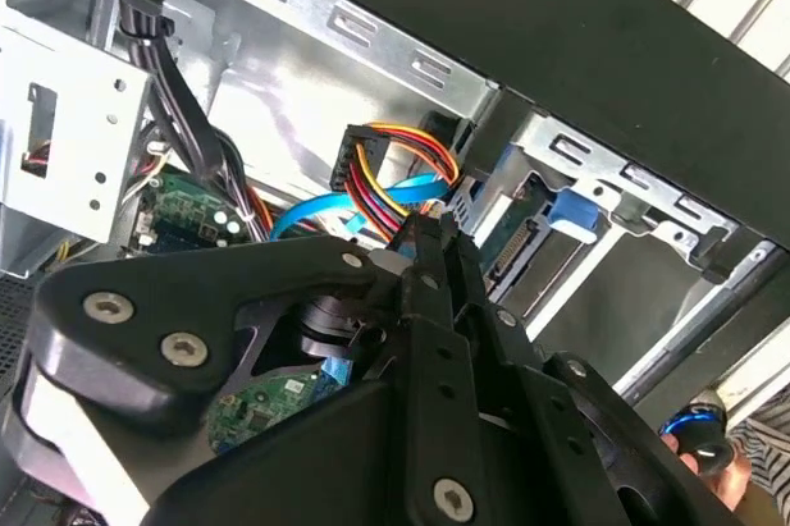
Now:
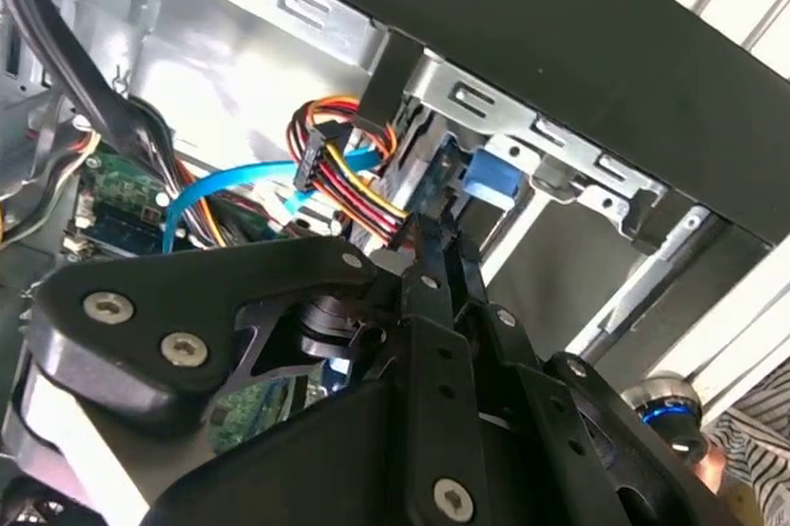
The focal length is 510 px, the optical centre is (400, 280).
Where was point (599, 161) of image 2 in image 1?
[679, 202]
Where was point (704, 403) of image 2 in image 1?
[729, 409]
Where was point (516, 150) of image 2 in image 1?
[600, 190]
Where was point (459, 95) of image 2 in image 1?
[558, 145]
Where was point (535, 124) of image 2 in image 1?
[625, 170]
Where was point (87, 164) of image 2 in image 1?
[150, 184]
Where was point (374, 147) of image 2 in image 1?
[443, 176]
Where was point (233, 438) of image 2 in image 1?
hidden
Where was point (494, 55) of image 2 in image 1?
[598, 112]
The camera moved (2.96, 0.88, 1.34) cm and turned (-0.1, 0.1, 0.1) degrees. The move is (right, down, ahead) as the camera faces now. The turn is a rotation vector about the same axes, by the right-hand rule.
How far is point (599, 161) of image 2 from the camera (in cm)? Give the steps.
In image 1: (679, 202)
Lens distortion: small
Corrected for the turn = (679, 202) rotated by (0.1, -0.1, -0.1) degrees = (678, 201)
Shift in x = 678 − 599 = 79 px
Pixels from centre = 678 − 400 = 278 px
Depth = (focal length × move right − pixels from centre × move ahead) ÷ shift = (510 × 2.96 − 278 × 1.34) ÷ 79 = (1509.6 − 372.52) ÷ 79 = 1137.08 ÷ 79 = 14.4 cm
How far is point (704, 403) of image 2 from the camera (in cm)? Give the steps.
In image 1: (729, 409)
Lens distortion: small
Corrected for the turn = (729, 409) rotated by (0.1, -0.1, -0.1) degrees = (728, 407)
Shift in x = 728 − 704 = 24 px
Pixels from centre = 728 − 400 = 328 px
Depth = (focal length × move right − pixels from centre × move ahead) ÷ shift = (510 × 2.96 − 328 × 1.34) ÷ 24 = (1509.6 − 439.52) ÷ 24 = 1070.08 ÷ 24 = 44.6 cm
